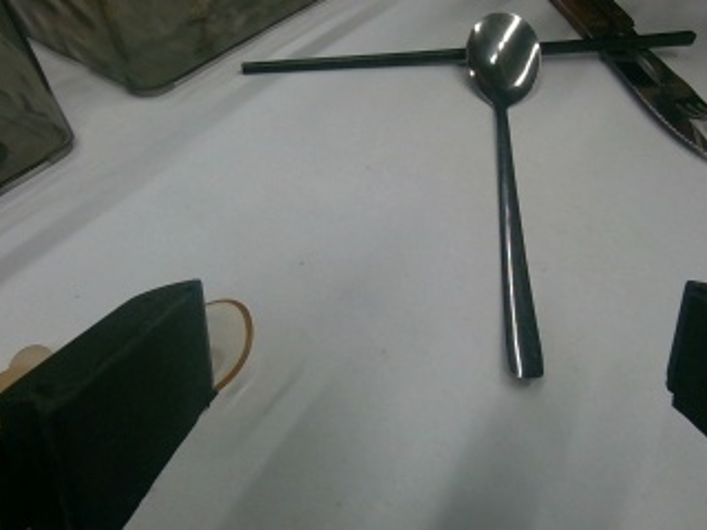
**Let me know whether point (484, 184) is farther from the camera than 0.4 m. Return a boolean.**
false

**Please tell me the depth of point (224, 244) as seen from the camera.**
0.160 m

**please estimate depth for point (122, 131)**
0.191 m

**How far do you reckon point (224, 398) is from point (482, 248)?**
0.095 m

